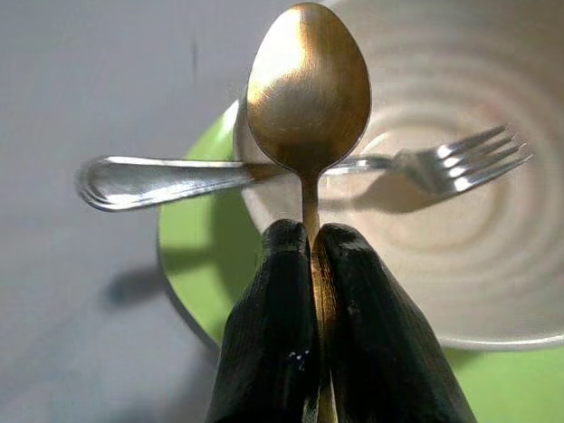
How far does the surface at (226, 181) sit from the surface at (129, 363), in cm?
about 9.7 cm
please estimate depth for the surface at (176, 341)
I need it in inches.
about 6.4 in
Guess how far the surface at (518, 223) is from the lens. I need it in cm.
about 14.5 cm
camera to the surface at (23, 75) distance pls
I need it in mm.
about 251 mm
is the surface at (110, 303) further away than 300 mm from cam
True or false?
false
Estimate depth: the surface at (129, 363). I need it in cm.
about 16.0 cm
